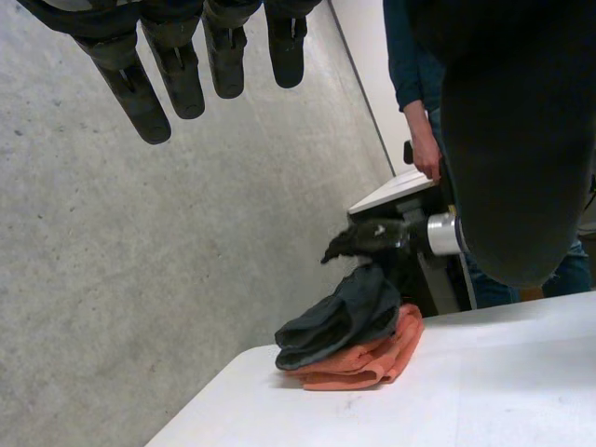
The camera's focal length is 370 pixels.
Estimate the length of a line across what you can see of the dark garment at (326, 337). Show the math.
True size ≈ 22.8 cm
Endpoints: (286, 369), (392, 286)
Apparent size = √((392 − 286)² + (369 − 286)²) = 135 px
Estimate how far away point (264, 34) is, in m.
1.58
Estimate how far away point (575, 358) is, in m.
0.44
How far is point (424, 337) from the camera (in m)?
0.63
